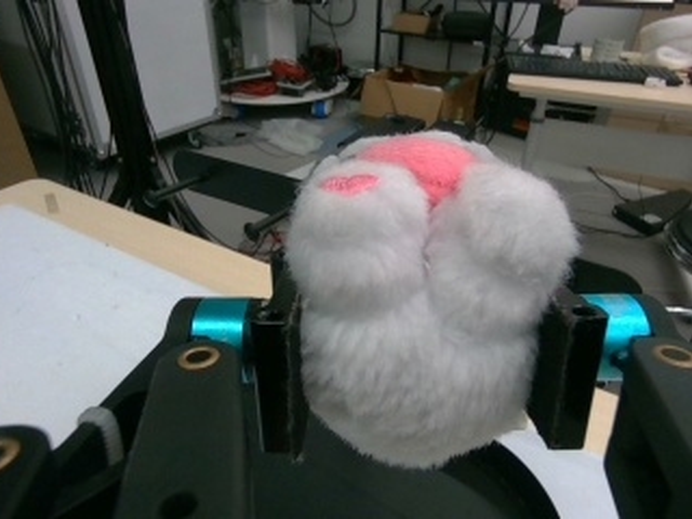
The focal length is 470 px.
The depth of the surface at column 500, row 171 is 9 cm.
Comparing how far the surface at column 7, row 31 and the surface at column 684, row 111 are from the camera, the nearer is the surface at column 684, row 111.
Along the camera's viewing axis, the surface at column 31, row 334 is 42 cm out.
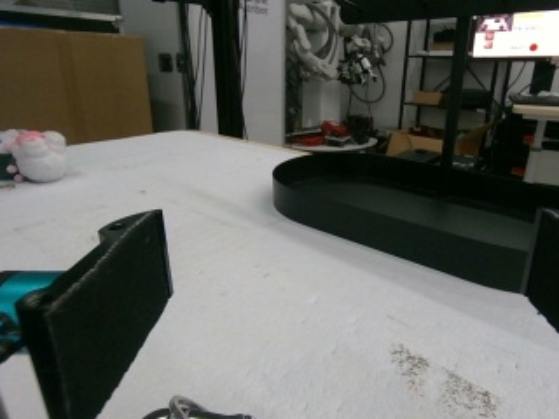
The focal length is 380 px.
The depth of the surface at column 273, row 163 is 53 cm.
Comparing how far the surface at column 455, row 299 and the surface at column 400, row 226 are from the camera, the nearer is the surface at column 455, row 299.
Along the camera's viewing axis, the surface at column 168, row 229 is 33 cm out.
